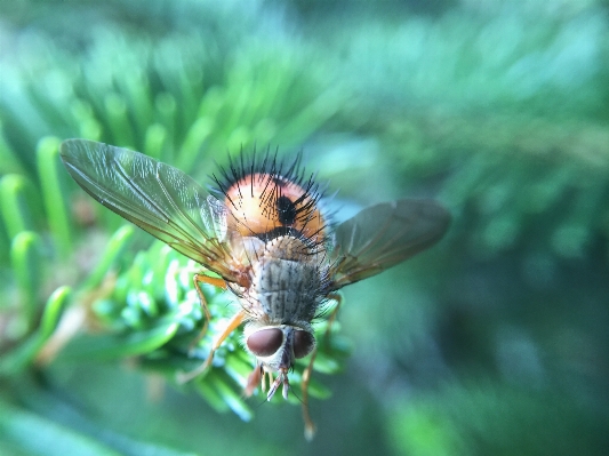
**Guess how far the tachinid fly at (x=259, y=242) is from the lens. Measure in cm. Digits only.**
3.5

